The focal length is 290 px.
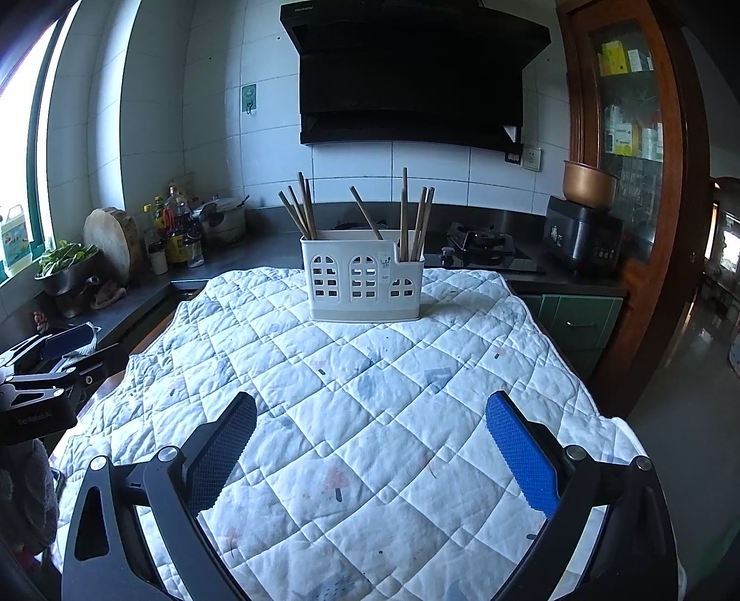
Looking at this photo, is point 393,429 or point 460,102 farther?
point 460,102

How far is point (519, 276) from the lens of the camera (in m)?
0.74

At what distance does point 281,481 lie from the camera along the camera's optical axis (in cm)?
22.9

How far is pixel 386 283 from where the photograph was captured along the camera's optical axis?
45.0cm

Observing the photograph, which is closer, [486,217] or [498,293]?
[498,293]

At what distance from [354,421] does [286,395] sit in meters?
0.09

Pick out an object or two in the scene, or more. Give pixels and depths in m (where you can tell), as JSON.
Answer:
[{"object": "gas hob", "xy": [481, 244], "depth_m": 0.897}, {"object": "rice cooker", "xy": [582, 231], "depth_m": 0.705}, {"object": "wooden cabinet", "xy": [648, 185]}]

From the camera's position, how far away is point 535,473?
65 mm

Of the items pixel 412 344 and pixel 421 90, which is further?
pixel 421 90

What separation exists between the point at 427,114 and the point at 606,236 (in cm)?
79.0

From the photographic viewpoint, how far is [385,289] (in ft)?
1.50

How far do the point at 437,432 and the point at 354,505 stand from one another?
0.12 meters

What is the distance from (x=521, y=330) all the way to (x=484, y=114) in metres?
0.92

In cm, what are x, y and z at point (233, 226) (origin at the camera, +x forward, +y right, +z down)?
(101.7, -54.3, -35.5)

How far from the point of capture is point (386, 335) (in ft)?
1.47

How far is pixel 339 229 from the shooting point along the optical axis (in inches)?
37.99

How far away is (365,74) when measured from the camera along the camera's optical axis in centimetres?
78.2

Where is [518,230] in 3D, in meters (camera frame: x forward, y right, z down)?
(1.123, 0.678, -0.382)
